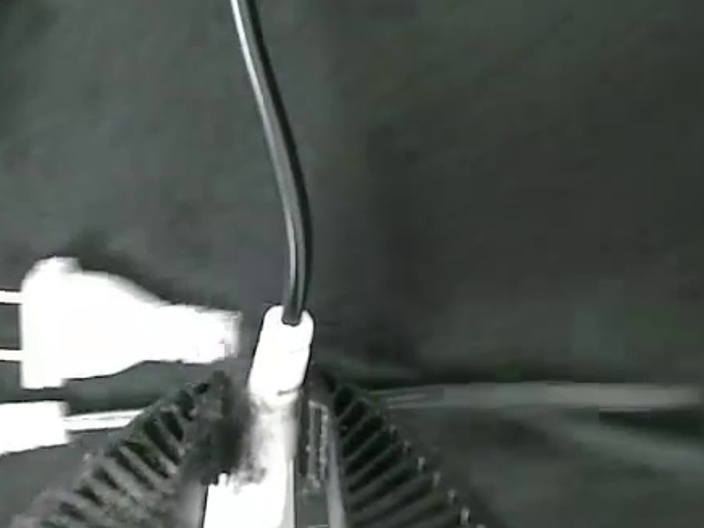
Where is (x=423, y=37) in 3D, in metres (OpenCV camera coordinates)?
(0.012, -0.039, 0.130)

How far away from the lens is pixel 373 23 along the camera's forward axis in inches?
5.08

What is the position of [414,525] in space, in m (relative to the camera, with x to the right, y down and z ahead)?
(0.008, 0.033, 0.093)

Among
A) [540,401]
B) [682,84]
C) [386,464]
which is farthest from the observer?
[540,401]

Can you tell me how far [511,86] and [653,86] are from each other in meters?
0.023

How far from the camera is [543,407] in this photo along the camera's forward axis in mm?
152

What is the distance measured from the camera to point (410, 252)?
142mm

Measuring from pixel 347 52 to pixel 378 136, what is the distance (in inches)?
0.62

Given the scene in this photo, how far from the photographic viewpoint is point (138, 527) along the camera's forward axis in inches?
3.51

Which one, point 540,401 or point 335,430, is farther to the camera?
point 540,401

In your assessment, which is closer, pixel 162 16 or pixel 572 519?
pixel 162 16

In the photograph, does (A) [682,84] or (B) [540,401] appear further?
(B) [540,401]

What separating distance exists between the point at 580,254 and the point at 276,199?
2.28 inches

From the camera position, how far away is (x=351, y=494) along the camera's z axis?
3.90 inches

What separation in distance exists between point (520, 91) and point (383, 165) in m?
0.027

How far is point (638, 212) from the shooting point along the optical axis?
0.137m

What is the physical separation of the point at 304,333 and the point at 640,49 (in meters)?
0.074

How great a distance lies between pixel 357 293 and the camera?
0.479 ft

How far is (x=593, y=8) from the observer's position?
0.127 m

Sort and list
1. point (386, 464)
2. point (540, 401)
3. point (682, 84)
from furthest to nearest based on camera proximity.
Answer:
point (540, 401) > point (682, 84) > point (386, 464)

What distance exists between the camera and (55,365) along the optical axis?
15.1 cm

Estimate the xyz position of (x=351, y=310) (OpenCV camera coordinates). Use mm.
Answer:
(0, 9, 147)

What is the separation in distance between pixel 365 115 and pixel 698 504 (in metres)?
0.107
